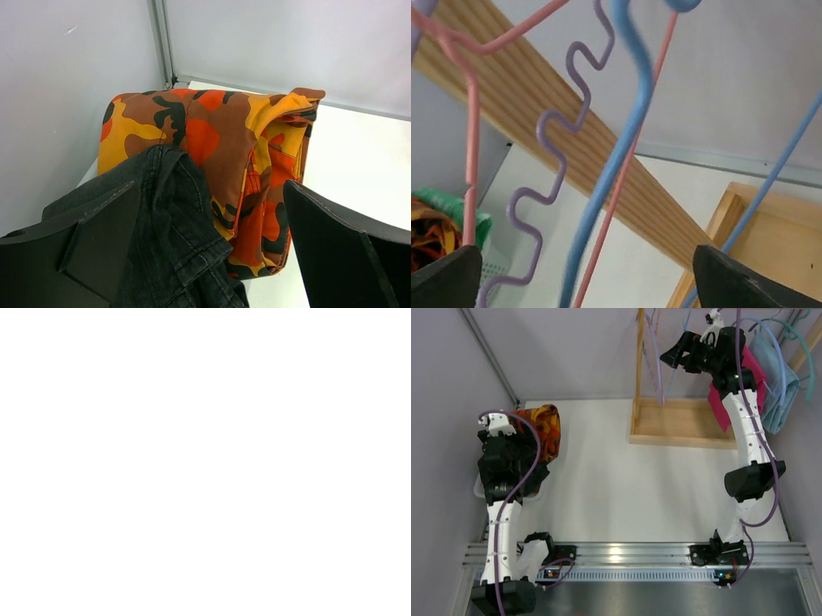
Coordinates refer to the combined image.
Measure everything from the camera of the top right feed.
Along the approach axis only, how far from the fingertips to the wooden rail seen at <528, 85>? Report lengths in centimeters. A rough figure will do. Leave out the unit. 10
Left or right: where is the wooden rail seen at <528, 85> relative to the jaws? left
